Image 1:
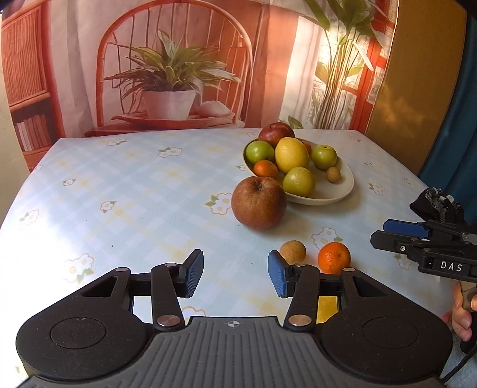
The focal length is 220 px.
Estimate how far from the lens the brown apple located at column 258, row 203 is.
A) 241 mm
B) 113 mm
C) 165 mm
A) 241 mm
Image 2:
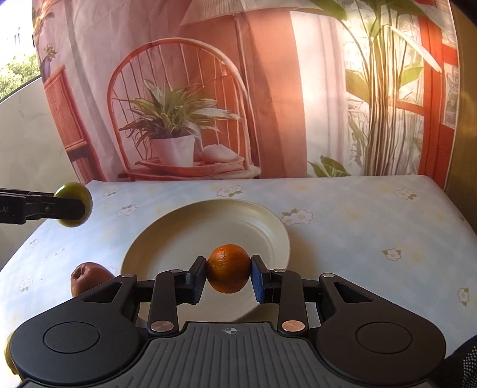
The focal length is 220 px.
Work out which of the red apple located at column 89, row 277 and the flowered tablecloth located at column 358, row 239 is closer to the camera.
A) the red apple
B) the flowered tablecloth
A) the red apple
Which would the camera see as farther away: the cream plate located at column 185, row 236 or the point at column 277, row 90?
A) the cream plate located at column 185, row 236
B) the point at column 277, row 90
B) the point at column 277, row 90
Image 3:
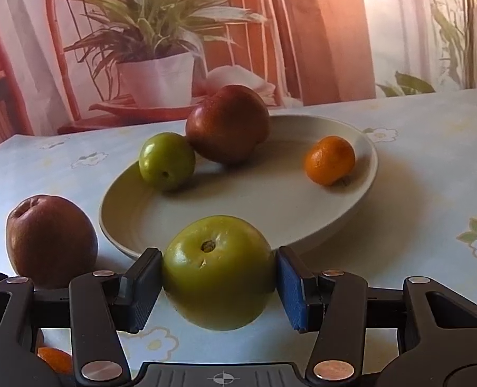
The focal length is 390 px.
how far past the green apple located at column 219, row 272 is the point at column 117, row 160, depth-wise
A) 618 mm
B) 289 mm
B) 289 mm
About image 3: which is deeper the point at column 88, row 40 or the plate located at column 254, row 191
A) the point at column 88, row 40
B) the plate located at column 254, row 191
A) the point at column 88, row 40
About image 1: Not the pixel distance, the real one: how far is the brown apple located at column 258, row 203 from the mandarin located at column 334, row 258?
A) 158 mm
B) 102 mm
B) 102 mm
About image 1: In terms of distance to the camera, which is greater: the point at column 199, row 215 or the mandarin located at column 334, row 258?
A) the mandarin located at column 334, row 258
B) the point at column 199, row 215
B) the point at column 199, row 215
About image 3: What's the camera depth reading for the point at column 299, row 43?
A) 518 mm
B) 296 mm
A) 518 mm
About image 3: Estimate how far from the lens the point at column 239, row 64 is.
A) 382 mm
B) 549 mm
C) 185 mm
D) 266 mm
B) 549 mm
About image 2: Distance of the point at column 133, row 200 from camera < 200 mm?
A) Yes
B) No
B) No
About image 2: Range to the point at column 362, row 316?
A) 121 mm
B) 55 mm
B) 55 mm
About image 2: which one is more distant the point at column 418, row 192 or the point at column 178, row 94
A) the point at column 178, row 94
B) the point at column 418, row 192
A) the point at column 178, row 94
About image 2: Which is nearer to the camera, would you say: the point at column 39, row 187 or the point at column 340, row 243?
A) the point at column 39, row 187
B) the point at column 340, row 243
B) the point at column 340, row 243
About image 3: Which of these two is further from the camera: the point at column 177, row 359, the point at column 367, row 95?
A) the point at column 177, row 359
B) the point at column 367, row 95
B) the point at column 367, row 95
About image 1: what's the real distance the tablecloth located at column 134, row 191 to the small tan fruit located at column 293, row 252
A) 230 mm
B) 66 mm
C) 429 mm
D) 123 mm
A) 230 mm
